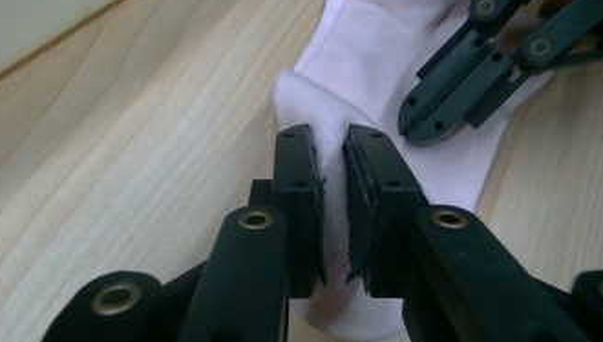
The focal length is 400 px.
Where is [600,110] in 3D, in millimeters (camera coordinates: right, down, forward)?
(131, -27, 173)

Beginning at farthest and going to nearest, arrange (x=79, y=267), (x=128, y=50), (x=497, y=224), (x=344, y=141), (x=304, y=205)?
(x=128, y=50), (x=497, y=224), (x=79, y=267), (x=344, y=141), (x=304, y=205)

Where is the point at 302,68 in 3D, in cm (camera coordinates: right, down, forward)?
(0.0, -4.3, 16.7)

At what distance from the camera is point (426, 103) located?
133 mm

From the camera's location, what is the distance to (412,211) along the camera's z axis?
7.5 centimetres

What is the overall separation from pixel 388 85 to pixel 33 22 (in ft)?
0.454

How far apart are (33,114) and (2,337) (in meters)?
0.077

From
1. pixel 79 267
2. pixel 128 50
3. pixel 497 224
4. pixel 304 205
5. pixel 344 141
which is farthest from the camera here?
pixel 128 50

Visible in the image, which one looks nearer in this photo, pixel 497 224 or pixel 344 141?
pixel 344 141

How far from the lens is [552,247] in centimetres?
13.8

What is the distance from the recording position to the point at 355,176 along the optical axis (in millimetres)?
88

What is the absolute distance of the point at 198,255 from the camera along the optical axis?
0.126m

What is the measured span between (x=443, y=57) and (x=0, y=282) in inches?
6.07

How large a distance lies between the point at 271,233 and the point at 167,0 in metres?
0.154

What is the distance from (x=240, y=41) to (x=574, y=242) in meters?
0.152

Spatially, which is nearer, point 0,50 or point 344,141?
point 344,141

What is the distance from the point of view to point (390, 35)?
0.581 ft

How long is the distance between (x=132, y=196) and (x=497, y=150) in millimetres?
138

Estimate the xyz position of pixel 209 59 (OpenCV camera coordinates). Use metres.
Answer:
(-0.039, -0.047, 0.165)

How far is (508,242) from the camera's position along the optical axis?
13.8 cm

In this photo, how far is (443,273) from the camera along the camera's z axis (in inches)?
2.37

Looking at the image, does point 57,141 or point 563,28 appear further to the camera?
point 57,141

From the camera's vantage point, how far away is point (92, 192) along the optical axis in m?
0.132
